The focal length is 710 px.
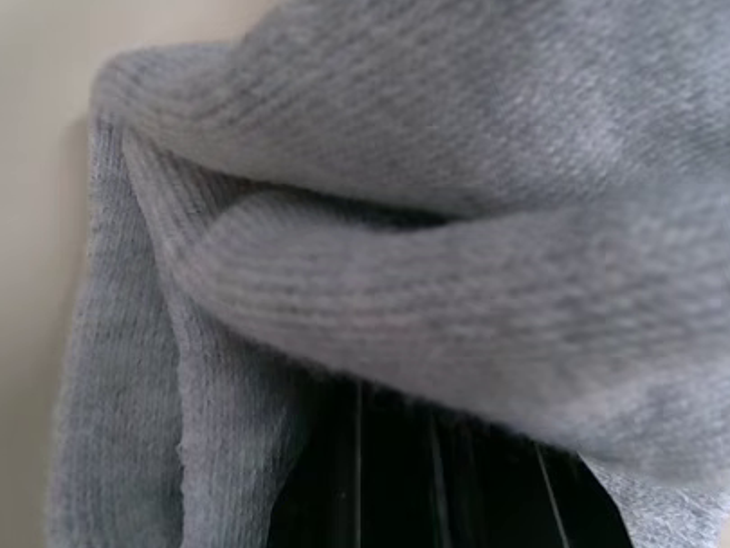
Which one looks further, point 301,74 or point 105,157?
point 105,157

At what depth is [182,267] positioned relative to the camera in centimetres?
7.4

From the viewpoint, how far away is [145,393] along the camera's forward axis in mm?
83

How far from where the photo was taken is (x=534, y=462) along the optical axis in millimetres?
61

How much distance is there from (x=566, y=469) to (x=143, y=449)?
4.8 centimetres

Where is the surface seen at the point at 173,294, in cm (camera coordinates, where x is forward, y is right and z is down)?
(7.9, -2.1, 0.2)

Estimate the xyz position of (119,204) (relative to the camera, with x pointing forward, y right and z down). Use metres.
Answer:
(0.087, -0.031, -0.009)

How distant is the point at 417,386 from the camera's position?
2.37 inches

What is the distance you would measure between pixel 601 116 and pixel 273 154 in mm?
29

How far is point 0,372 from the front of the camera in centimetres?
8.9

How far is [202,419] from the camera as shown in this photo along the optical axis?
0.074 meters

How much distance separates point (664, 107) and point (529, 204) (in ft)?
0.045

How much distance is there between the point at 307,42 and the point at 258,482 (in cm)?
4.3

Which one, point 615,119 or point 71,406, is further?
point 71,406

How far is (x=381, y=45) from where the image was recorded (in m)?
0.055

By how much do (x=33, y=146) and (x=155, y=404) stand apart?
40 millimetres

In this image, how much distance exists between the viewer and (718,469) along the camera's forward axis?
62 millimetres

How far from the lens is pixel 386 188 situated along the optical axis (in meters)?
0.062

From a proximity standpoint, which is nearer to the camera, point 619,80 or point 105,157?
point 619,80

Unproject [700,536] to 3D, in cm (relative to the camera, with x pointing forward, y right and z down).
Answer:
(9.0, 4.4, 3.4)

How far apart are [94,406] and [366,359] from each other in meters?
0.039
